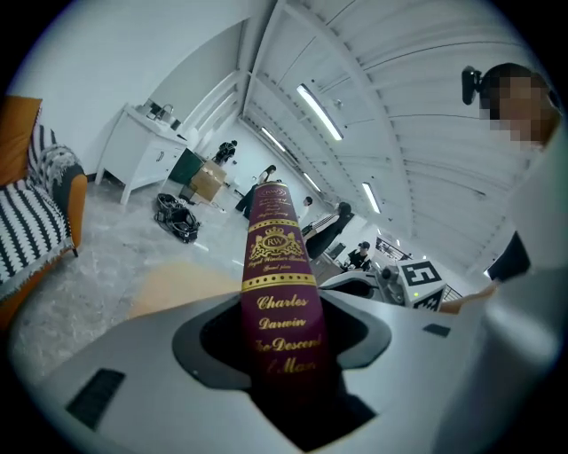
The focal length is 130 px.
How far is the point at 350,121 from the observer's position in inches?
73.85

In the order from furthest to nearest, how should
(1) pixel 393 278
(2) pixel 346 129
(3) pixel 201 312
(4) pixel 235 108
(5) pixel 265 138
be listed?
(5) pixel 265 138, (4) pixel 235 108, (2) pixel 346 129, (1) pixel 393 278, (3) pixel 201 312

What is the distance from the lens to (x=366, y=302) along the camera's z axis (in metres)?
0.073

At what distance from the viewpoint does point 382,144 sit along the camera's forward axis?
177.2 centimetres

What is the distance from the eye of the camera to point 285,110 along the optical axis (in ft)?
9.438

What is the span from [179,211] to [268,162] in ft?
15.580

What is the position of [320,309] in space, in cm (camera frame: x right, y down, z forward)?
(2.7, 5.7, 8.2)

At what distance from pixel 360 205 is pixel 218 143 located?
19.281 ft

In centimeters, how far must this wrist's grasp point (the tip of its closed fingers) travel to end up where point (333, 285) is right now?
12.2

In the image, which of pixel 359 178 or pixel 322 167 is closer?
pixel 359 178

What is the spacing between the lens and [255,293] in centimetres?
8.6

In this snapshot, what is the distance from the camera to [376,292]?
6.87 inches

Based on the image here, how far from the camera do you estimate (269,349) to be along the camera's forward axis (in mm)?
62

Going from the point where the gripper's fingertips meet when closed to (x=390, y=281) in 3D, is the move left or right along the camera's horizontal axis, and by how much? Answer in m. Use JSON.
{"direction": "right", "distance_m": 0.163}

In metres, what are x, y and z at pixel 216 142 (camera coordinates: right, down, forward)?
(-2.471, -3.260, 4.353)

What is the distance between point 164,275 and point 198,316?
0.547 m

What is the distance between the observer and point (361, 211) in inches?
182.95

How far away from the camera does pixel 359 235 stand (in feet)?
14.773

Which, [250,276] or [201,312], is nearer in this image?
[201,312]

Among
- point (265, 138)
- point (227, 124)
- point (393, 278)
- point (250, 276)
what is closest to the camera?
point (250, 276)

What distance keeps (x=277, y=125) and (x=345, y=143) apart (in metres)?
2.697

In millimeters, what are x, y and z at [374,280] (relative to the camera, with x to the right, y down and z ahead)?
(162, 93, 195)

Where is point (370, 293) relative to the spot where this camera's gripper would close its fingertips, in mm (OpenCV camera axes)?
(140, 57, 75)

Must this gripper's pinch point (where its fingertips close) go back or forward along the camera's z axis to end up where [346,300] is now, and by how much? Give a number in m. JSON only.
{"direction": "back", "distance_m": 0.028}

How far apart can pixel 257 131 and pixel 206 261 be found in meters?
5.308

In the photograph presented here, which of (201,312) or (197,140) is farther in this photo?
(197,140)

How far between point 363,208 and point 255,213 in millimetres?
5484
